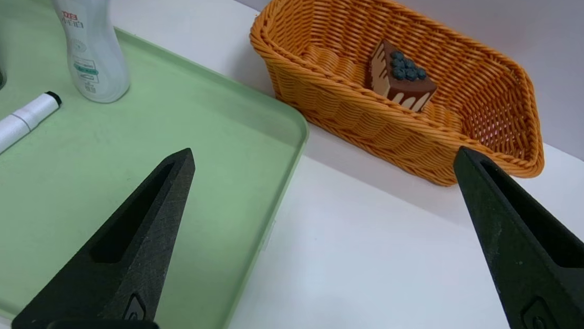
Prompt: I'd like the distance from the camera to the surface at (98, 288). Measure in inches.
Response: Estimated at 2.6 inches.

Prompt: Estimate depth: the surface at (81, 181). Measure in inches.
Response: The camera is 10.6 inches from the surface at (81, 181).

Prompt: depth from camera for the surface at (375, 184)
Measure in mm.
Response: Roughly 354 millimetres.

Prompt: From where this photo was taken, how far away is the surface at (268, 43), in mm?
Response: Depth: 299 millimetres.

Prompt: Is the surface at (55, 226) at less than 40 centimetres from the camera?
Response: yes

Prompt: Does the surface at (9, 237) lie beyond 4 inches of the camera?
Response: yes

